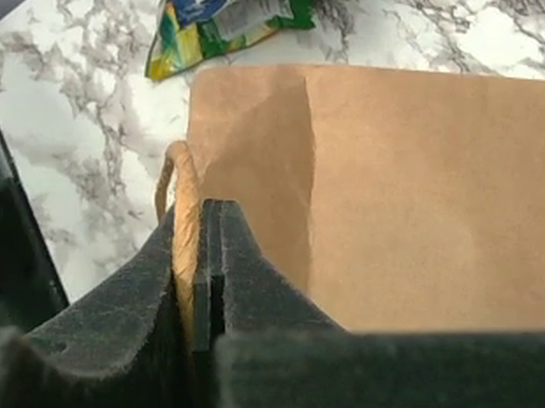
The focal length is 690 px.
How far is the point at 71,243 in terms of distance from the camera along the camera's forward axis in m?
0.546

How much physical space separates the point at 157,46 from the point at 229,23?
0.074 m

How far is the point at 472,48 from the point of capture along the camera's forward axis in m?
0.481

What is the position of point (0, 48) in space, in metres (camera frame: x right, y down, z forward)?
(-0.295, -0.168, 0.723)

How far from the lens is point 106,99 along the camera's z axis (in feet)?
2.011

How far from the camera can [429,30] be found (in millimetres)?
502

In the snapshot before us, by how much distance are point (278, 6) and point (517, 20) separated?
182 millimetres

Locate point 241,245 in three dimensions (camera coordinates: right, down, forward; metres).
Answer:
(-0.005, 0.006, 0.114)

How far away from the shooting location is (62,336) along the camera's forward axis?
0.077m

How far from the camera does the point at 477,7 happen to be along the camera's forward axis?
496mm

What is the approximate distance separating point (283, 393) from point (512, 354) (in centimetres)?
1.1

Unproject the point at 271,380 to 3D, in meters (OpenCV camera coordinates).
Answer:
(0.000, 0.008, 0.034)

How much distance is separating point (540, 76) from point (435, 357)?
18.00 inches

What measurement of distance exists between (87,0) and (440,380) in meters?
0.730

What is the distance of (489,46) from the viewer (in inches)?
18.76

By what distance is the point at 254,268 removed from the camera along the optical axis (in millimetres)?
103

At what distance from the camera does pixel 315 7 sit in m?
0.560
